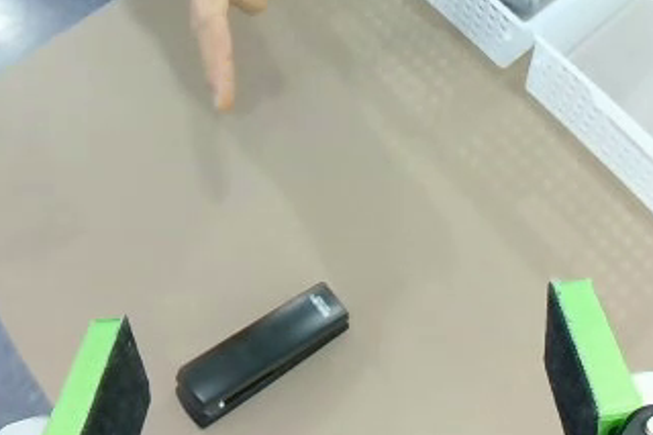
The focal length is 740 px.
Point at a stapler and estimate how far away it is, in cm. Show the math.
Pixel: (260, 354)
Opposite edges: (183, 404), (339, 300)
Size in pixels = sqrt((339 - 183)^2 + (404 - 300)^2) = 187 px
Actual size: about 11.7 cm
Depth = focal length * actual size / size in pixels = 740 * 11.7 / 187 = 46.3 cm
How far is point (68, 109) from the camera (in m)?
0.573
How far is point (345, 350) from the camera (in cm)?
47.6
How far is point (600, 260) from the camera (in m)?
0.502
